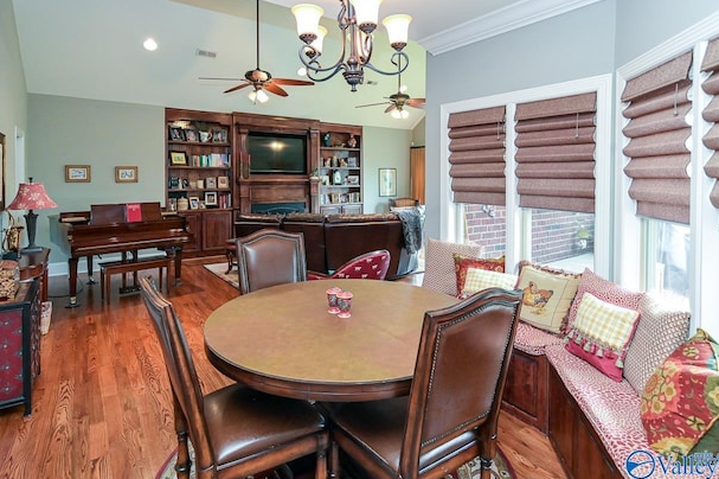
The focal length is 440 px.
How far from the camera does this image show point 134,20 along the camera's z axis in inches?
233

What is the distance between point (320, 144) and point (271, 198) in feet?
5.67

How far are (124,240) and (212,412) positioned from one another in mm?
4002

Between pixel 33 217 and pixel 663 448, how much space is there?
213 inches

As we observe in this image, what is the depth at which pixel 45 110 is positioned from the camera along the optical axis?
6444mm

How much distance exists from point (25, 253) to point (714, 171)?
5160 mm

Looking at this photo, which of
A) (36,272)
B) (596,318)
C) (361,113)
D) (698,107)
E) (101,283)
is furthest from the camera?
(361,113)

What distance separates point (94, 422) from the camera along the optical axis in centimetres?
250

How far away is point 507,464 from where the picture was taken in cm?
210

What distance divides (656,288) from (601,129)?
100cm

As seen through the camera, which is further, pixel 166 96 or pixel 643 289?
pixel 166 96

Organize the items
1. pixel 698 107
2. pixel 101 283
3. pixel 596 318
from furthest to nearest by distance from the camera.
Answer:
pixel 101 283 > pixel 596 318 > pixel 698 107

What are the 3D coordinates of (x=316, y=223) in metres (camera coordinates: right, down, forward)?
(-0.54, -0.20, 5.54)

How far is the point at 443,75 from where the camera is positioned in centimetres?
378

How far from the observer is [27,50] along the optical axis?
19.1ft

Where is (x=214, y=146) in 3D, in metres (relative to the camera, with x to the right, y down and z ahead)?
(-2.71, -1.74, 8.18)

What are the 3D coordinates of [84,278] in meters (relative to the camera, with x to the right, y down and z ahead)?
(-3.96, 0.55, 6.30)

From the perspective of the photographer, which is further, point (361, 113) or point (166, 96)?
point (361, 113)

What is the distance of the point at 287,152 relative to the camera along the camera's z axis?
893 cm

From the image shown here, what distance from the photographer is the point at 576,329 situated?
2.29 meters

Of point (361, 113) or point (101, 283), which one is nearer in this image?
point (101, 283)

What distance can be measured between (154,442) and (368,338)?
4.60 feet

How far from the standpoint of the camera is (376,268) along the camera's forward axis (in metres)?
3.42
